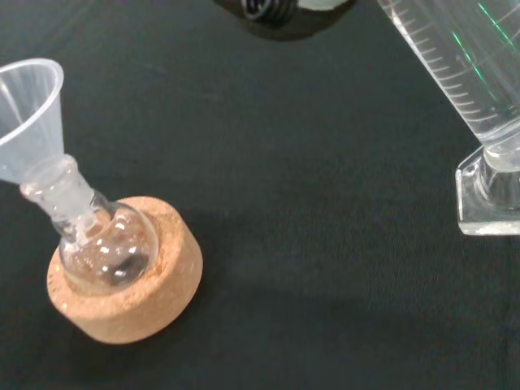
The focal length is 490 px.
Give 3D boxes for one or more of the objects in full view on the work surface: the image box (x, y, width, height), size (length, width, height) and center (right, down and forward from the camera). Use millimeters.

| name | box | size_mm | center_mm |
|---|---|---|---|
| cork ring stand | [47, 197, 155, 147] | [77, 62, 36] | [-70, 45, 275] |

